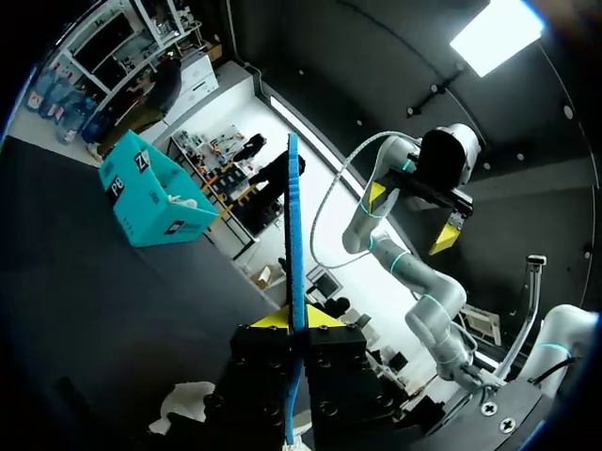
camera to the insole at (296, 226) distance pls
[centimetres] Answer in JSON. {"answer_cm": 8.9}
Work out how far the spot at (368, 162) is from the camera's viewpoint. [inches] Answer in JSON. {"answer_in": 122.5}
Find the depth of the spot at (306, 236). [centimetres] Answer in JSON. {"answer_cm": 333.8}
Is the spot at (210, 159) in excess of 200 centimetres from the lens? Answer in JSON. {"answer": true}
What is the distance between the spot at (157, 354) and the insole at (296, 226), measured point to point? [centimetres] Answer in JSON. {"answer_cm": 33.2}
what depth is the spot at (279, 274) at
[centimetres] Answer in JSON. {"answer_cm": 298.2}
